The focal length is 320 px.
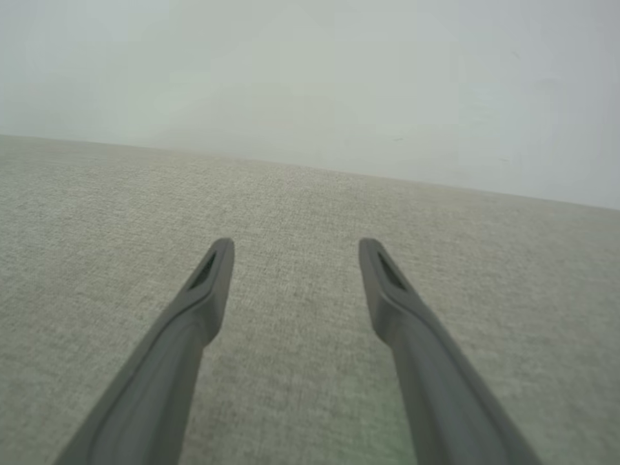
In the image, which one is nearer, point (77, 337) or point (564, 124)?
point (77, 337)

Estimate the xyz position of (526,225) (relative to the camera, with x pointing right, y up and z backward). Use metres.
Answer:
(0.143, 0.005, -0.213)

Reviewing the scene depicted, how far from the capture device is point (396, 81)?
1.332 ft

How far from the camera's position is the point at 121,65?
460 millimetres

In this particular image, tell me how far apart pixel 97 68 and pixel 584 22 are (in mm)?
652

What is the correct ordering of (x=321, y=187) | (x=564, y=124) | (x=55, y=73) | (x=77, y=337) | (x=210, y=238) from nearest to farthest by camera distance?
(x=77, y=337) → (x=210, y=238) → (x=321, y=187) → (x=564, y=124) → (x=55, y=73)

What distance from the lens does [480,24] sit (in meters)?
0.359

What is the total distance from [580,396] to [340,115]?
1.321 feet

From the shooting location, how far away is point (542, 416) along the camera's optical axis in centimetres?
10.2

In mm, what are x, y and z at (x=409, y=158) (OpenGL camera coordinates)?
(141, 106, -456)

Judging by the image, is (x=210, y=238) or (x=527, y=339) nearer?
(x=527, y=339)

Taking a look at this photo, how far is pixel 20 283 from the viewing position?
12.8 cm

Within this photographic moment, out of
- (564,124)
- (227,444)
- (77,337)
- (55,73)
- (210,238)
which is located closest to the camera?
(227,444)

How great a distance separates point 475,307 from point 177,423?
126 millimetres

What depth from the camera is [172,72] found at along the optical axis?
17.75 inches

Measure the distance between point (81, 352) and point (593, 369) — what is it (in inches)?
7.33

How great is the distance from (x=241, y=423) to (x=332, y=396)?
0.029 metres

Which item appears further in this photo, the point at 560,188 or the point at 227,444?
the point at 560,188

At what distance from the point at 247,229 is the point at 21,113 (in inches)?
26.31

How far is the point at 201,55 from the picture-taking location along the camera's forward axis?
432 millimetres

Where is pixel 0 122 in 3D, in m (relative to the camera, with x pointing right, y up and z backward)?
(-0.615, 0.219, -0.567)

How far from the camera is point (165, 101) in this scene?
1.566ft

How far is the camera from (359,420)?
9.6cm
